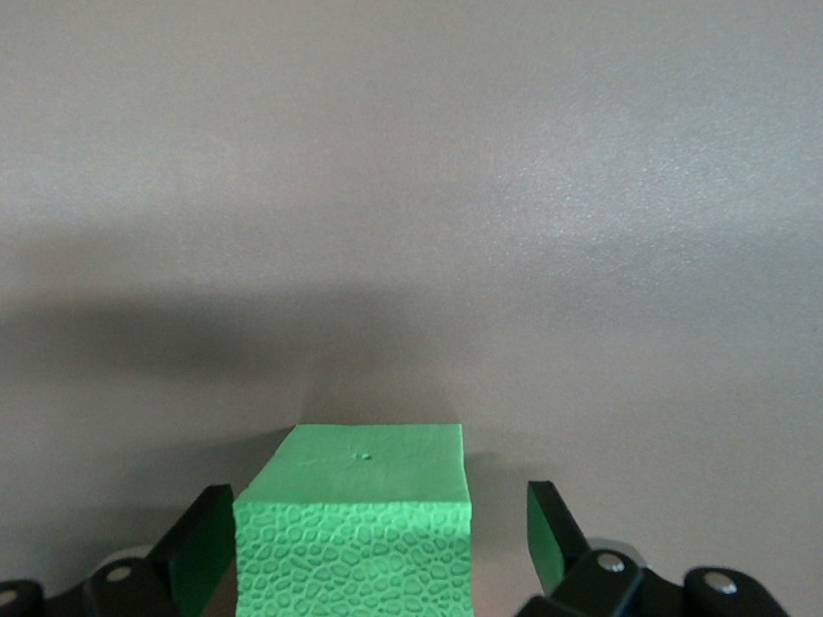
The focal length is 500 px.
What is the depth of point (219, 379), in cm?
18.1
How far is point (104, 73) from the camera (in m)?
0.172
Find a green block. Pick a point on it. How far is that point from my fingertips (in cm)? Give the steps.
Where the fingertips would meet: pixel (381, 491), depth ~ 16.4 cm
Green block: pixel (352, 519), depth ~ 11.7 cm
Ahead = object depth - fingertip depth = 11.7 - 16.4 = -4.7 cm
Right of the fingertips ~ -0.4 cm
Down from the fingertips ~ -1.0 cm
Distance = sqrt(ahead**2 + right**2 + down**2) = sqrt((-4.7)**2 + (-0.4)**2 + (-1.0)**2) = 4.8 cm
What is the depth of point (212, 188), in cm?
17.4
